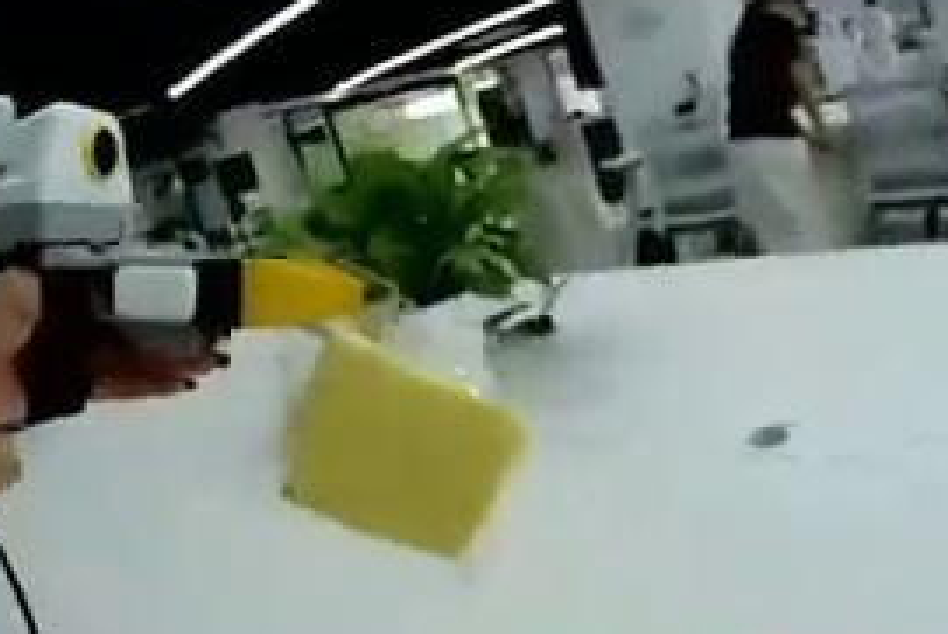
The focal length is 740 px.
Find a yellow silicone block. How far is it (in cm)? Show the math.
Position in the image: (400, 450)
Endpoints: (296, 404), (501, 494)
Size in pixels = sqrt((501 - 296)**2 + (494 - 404)**2) = 224 px
Physical size ~ 8.9 cm
Depth = focal length * physical size / size in pixels = 740 * 8.9 / 224 = 29.4 cm
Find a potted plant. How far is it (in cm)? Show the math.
Position in the image: (418, 218)
Endpoints: (252, 240), (531, 216)
Size in pixels = sqrt((531 - 252)**2 + (240 - 216)**2) = 280 px
Physical size ~ 34.7 cm
Depth = focal length * physical size / size in pixels = 740 * 34.7 / 280 = 91.7 cm
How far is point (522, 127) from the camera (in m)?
5.36
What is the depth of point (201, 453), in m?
1.06
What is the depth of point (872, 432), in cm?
51.7
